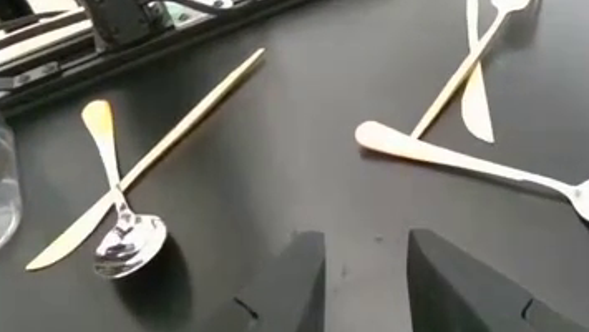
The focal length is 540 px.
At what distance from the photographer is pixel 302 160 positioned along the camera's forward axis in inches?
12.78

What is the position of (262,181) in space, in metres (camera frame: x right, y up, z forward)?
(-0.018, -0.009, 0.319)

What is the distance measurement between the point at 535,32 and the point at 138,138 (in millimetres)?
284

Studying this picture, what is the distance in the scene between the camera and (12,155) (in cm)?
38.6

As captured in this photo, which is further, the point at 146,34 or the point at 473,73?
the point at 146,34

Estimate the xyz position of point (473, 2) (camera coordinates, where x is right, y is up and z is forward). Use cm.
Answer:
(13.7, 12.5, 40.6)

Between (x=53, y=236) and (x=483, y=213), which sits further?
(x=53, y=236)

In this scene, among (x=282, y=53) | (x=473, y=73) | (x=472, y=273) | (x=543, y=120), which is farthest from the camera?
(x=282, y=53)

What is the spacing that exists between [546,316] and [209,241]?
24.1 centimetres

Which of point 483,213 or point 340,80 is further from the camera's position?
point 340,80

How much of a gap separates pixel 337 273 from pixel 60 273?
15.6 centimetres

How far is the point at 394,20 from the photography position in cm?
41.4

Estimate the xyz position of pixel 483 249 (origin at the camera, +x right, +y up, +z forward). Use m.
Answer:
(0.090, -0.040, 0.254)

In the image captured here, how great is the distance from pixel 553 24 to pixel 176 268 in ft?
0.984

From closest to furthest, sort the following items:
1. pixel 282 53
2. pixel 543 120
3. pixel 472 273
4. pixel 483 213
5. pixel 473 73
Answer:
pixel 472 273
pixel 483 213
pixel 543 120
pixel 473 73
pixel 282 53

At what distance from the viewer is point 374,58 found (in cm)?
38.4

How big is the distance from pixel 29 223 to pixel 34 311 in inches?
2.75

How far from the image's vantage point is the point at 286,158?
32.9 cm

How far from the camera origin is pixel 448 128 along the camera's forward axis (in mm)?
317

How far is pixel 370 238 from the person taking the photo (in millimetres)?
273

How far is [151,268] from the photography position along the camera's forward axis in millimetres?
290

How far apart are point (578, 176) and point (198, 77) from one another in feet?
0.889

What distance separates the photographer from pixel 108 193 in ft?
1.101
